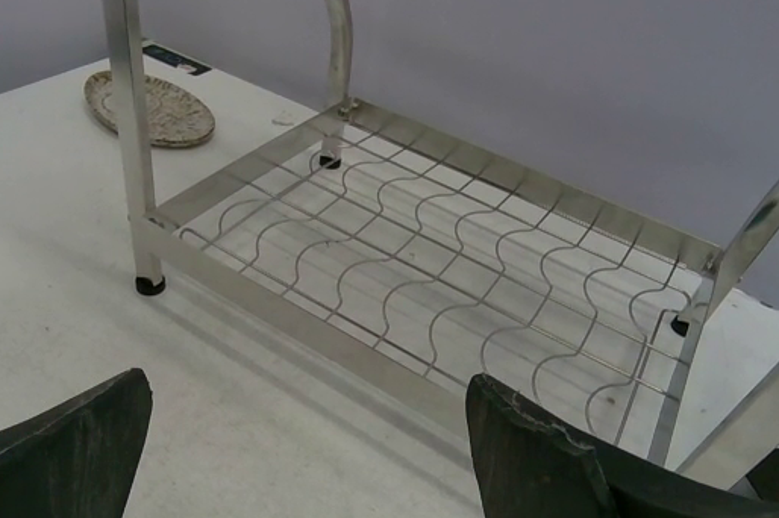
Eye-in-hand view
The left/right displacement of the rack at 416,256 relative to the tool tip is 8.1 cm to the right.
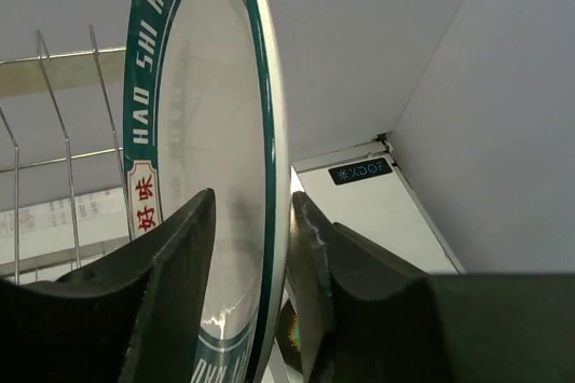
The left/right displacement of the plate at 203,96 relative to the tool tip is 2.4 cm to the left.
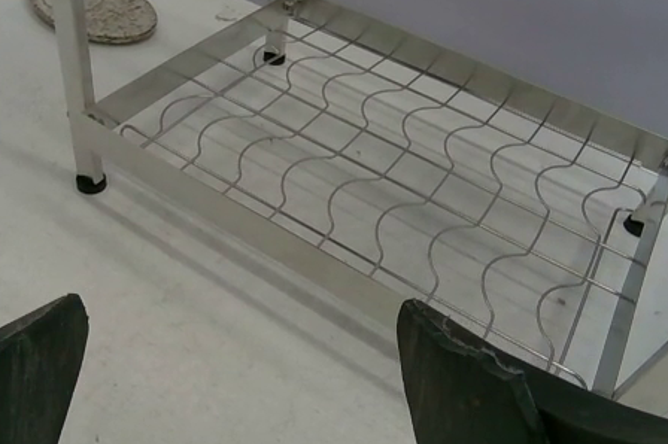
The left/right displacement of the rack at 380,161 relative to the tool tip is 10.7 cm to the right.
